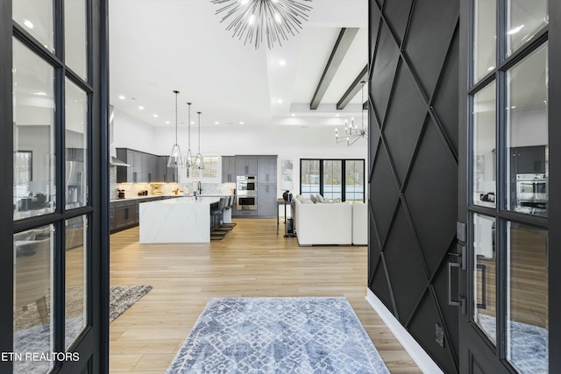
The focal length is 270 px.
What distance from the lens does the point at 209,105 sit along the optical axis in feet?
21.6

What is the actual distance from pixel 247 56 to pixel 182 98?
2634mm

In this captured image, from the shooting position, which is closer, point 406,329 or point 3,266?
point 3,266

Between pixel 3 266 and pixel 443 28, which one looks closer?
pixel 3 266

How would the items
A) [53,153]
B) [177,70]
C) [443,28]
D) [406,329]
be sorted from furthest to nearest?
[177,70] > [406,329] > [443,28] > [53,153]

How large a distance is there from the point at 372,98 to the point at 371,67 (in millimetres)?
352

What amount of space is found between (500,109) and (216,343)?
226 centimetres

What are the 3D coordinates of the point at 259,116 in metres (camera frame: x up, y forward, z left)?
(1.98, 7.62, 0.60)

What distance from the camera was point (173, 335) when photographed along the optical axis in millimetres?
2262

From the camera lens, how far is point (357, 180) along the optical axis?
10.0m

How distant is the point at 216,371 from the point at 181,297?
1336mm

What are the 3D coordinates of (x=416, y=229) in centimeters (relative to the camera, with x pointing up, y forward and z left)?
(-30, 194, -96)

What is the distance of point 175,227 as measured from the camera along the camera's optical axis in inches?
217

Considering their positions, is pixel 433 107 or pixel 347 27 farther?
pixel 347 27

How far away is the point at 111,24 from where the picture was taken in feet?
10.4

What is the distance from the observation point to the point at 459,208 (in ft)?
3.79

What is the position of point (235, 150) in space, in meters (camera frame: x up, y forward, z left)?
(1.27, 9.43, 1.55)

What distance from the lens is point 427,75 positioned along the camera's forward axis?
1.81 meters

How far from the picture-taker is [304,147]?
381 inches

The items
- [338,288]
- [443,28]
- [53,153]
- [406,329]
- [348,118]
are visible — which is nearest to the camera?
[53,153]

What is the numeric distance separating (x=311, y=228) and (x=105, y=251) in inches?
172

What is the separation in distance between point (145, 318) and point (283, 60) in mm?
3903

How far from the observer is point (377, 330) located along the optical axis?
233 cm
